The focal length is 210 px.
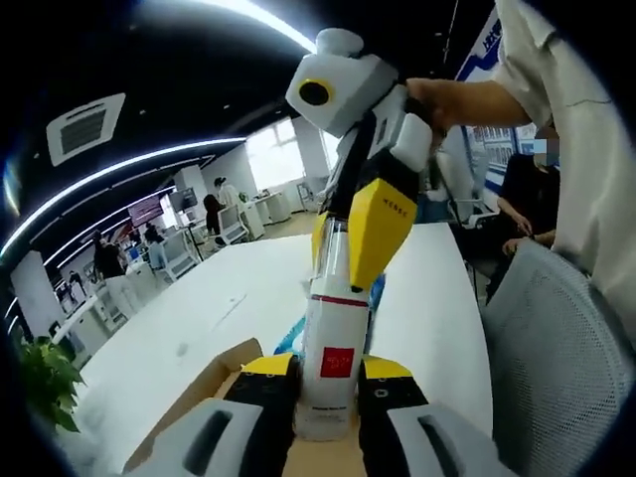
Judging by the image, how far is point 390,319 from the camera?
35.3cm

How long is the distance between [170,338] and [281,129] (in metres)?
4.970

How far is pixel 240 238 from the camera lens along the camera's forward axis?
310.9cm

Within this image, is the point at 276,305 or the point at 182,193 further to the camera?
the point at 182,193

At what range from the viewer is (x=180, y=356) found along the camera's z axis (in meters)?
0.364

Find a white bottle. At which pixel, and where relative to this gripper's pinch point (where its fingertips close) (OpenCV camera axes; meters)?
[329, 338], offset (0.003, -0.013, -0.031)

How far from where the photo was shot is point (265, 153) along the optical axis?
14.744ft

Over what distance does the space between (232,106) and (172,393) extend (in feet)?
13.690

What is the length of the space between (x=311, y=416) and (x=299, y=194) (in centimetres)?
489.9

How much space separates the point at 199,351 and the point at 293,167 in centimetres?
473.2

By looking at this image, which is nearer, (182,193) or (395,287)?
(395,287)

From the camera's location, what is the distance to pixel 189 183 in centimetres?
467.3

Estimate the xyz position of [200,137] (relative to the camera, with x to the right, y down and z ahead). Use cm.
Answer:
(-275.5, -261.3, 333.6)

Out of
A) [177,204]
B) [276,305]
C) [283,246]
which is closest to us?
[276,305]

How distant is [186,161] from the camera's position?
13.578 feet

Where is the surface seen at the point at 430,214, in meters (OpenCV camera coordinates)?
(0.854, -0.369, 1.565)

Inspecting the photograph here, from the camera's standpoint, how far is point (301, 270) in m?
0.619

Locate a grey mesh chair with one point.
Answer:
[556,348]

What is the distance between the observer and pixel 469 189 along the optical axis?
138.7 cm
